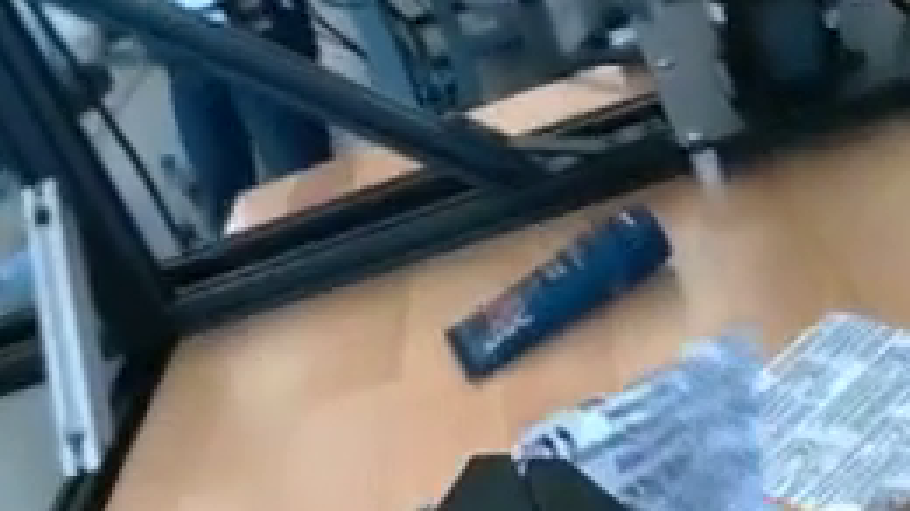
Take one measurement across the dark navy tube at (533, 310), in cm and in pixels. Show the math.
Physical span ≈ 10.2 cm
Opposite edges: (458, 361), (659, 227)
Apparent span = √((659 - 458)² + (361 - 227)²) = 242 px
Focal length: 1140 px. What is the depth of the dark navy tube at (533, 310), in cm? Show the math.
Distance from the camera = focal length × physical span / apparent span = 1140 × 10.2 / 242 = 48.0 cm
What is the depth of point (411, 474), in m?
0.43
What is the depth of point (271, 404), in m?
0.52
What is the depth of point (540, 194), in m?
0.57
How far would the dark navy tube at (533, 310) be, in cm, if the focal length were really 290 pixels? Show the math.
Distance from the camera = focal length × physical span / apparent span = 290 × 10.2 / 242 = 12.2 cm
